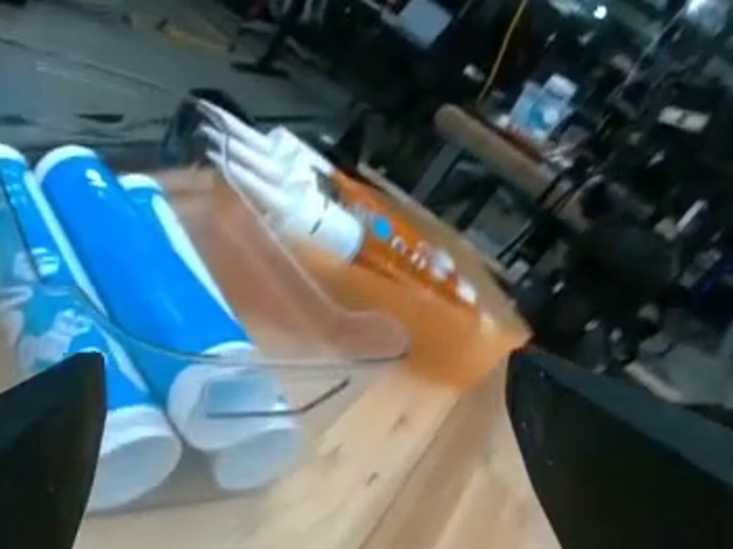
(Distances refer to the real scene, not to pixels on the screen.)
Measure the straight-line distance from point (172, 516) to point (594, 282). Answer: About 57.2 cm
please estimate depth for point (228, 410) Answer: About 28.2 cm
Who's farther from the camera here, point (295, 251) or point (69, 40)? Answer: Point (69, 40)
